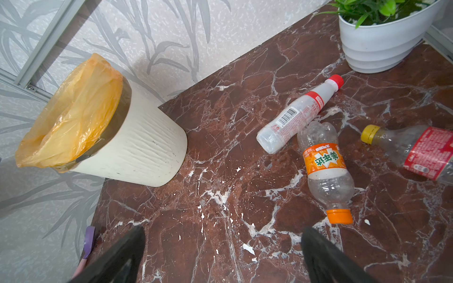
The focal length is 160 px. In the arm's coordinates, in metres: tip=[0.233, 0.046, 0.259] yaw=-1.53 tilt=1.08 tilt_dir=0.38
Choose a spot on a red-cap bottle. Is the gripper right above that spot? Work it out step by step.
Red-cap bottle: pixel (294, 118)
Going straight down, the gripper lands at: (297, 238)
Error right in the picture ≈ 0.045 m
Error up in the picture ≈ 0.194 m
Picture right, in the arm's axes = (cos(yaw), sin(yaw)) = (cos(-1.53), sin(-1.53)) = (0.041, -0.999)
Picture up, in the arm's axes = (-sin(yaw), cos(yaw)) = (0.999, 0.041)
Move = error right × picture right + error up × picture up = 0.045 × (0.041, -0.999) + 0.194 × (0.999, 0.041) = (0.196, -0.037) m
New position = tip + move = (0.233, 0.046) + (0.196, -0.037) = (0.429, 0.009) m
Distance to move = √(0.196² + (-0.037)²) = 0.199 m
Lined up (within 0.02 m)? 0.199 ≥ 0.02, so no
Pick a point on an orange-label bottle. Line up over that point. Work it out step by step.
Orange-label bottle: pixel (326, 165)
Going straight down, the gripper lands at: (297, 238)
Error right in the picture ≈ 0.072 m
Error up in the picture ≈ 0.094 m
Picture right, in the arm's axes = (cos(yaw), sin(yaw)) = (cos(-1.53), sin(-1.53)) = (0.041, -0.999)
Picture up, in the arm's axes = (-sin(yaw), cos(yaw)) = (0.999, 0.041)
Move = error right × picture right + error up × picture up = 0.072 × (0.041, -0.999) + 0.094 × (0.999, 0.041) = (0.097, -0.068) m
New position = tip + move = (0.233, 0.046) + (0.097, -0.068) = (0.330, -0.022) m
Distance to move = √(0.097² + (-0.068)²) = 0.118 m
Lined up before moving (within 0.02 m)? 0.118 ≥ 0.02, so no
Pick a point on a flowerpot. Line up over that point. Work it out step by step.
Flowerpot: pixel (380, 43)
Going straight down, the gripper lands at: (297, 238)
Error right in the picture ≈ 0.195 m
Error up in the picture ≈ 0.256 m
Picture right, in the arm's axes = (cos(yaw), sin(yaw)) = (cos(-1.53), sin(-1.53)) = (0.041, -0.999)
Picture up, in the arm's axes = (-sin(yaw), cos(yaw)) = (0.999, 0.041)
Move = error right × picture right + error up × picture up = 0.195 × (0.041, -0.999) + 0.256 × (0.999, 0.041) = (0.264, -0.184) m
New position = tip + move = (0.233, 0.046) + (0.264, -0.184) = (0.497, -0.138) m
Distance to move = √(0.264² + (-0.184)²) = 0.322 m
Lined up before moving (within 0.02 m)? 0.322 ≥ 0.02, so no
